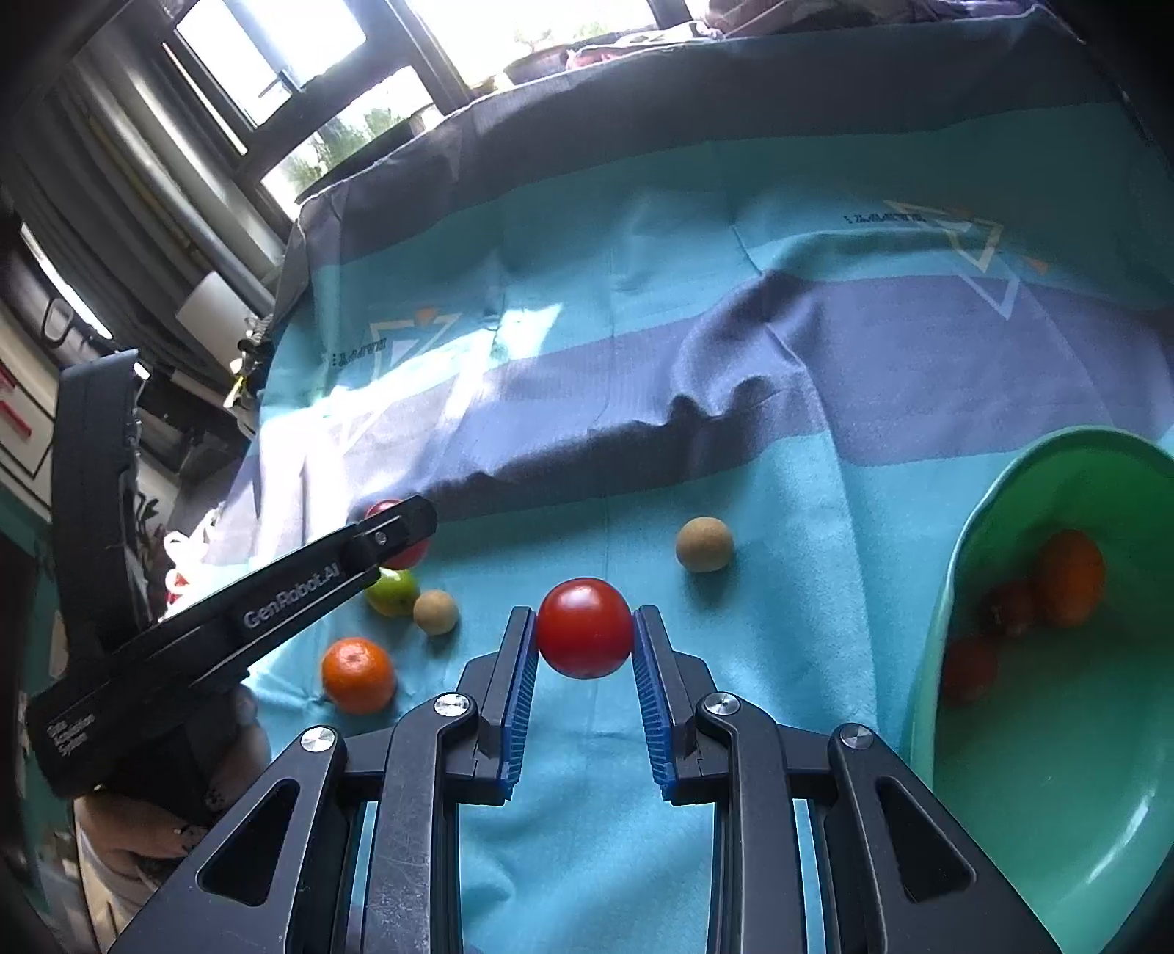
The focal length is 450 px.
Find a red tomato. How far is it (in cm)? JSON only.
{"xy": [585, 621], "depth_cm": 11.4}
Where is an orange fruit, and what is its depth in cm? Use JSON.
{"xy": [356, 667], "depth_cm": 21.7}
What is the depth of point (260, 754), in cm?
9.6
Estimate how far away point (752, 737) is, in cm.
6.9
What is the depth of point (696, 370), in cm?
23.6
